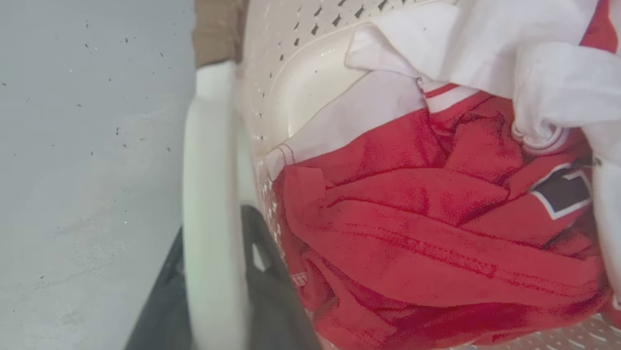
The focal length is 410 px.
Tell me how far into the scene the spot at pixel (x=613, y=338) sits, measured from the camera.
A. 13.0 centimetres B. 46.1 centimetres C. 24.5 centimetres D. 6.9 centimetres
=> C. 24.5 centimetres
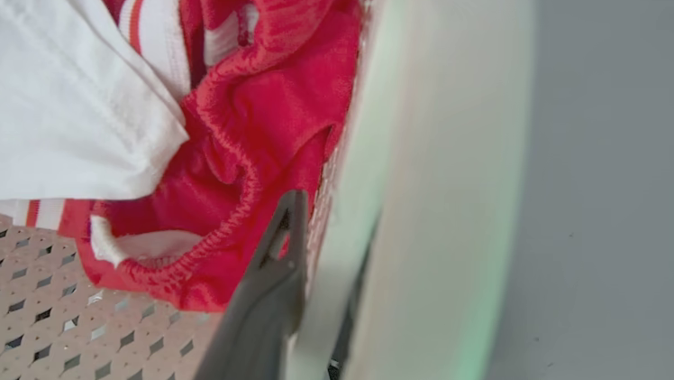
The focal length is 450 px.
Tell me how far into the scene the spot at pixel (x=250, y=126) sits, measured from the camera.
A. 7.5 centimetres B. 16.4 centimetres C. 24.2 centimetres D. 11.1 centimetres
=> B. 16.4 centimetres
